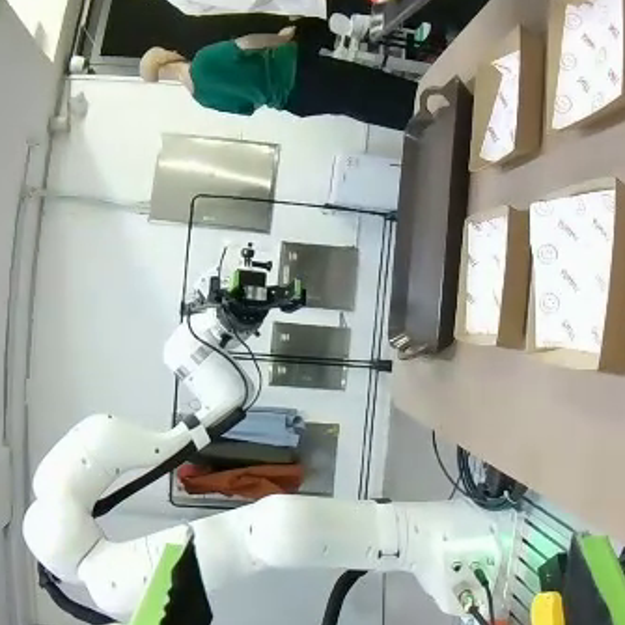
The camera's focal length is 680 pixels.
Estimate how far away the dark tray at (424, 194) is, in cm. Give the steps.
Actual size ≈ 40.6 cm
Opposite edges: (420, 355), (442, 87)
Size in the image = sqrt((442 - 420)^2 + (355 - 87)^2) = 269 px
Distance from the camera = focal length * actual size / size in the image = 680 * 40.6 / 269 = 102.6 cm
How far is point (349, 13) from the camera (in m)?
2.25
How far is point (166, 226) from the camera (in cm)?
401.4
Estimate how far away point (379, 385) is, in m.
4.38
